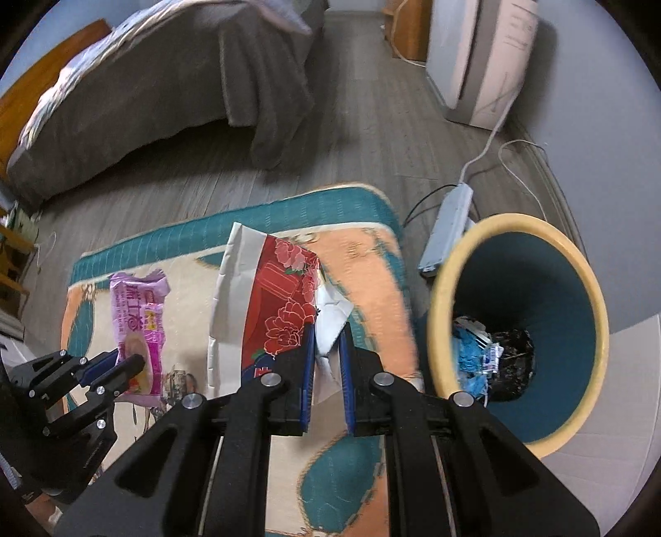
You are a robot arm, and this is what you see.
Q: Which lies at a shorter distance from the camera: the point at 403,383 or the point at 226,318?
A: Pretty sure it's the point at 403,383.
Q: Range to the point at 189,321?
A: It's about 23.7 centimeters away.
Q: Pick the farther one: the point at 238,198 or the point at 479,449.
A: That's the point at 238,198.
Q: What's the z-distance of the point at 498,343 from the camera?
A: The point at 498,343 sits about 32.6 centimeters away.
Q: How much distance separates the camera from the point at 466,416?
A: I'd say 5.6 centimeters.
